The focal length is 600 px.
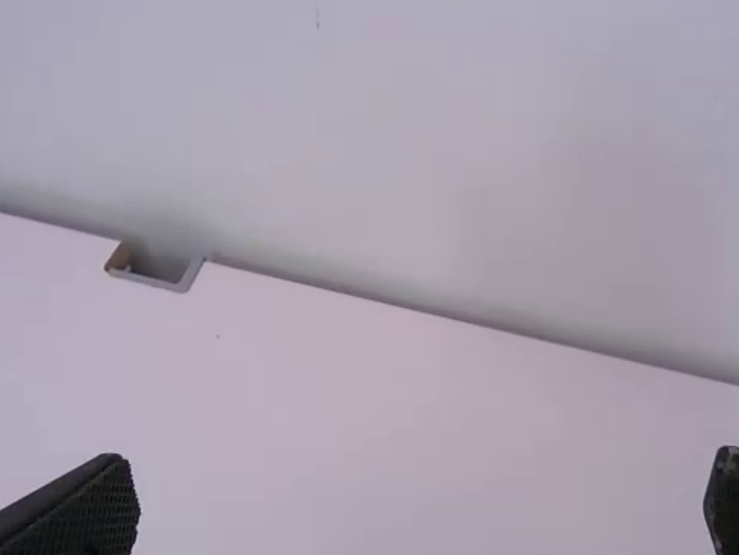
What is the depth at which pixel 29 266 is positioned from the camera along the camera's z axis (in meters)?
0.443

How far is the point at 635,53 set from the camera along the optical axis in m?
0.270

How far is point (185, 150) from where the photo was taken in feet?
1.308

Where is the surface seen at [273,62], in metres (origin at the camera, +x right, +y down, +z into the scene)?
(-0.052, -0.118, 0.328)

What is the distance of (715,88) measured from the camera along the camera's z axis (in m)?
0.272

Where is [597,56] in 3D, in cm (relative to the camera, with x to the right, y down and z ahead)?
(11.0, -10.6, 27.6)

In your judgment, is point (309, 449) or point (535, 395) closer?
point (309, 449)

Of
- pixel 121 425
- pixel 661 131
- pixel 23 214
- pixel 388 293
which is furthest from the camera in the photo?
pixel 23 214

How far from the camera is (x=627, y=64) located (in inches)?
10.82

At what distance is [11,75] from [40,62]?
2.9 centimetres

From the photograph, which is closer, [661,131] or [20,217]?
[661,131]

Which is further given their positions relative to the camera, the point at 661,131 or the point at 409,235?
the point at 409,235

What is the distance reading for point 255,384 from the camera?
395mm

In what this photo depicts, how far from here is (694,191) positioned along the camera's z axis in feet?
1.044

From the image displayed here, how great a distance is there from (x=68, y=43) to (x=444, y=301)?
0.293 m

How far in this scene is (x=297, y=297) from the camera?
1.444 feet

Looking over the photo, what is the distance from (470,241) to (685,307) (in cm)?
15.4

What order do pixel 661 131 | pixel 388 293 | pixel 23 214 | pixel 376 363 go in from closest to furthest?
pixel 661 131 < pixel 376 363 < pixel 388 293 < pixel 23 214

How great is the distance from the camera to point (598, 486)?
0.363m

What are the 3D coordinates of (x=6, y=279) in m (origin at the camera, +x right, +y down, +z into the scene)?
(-0.254, 0.001, 0.435)

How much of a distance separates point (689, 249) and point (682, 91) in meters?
0.112

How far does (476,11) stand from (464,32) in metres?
0.012

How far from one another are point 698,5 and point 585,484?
0.904 feet
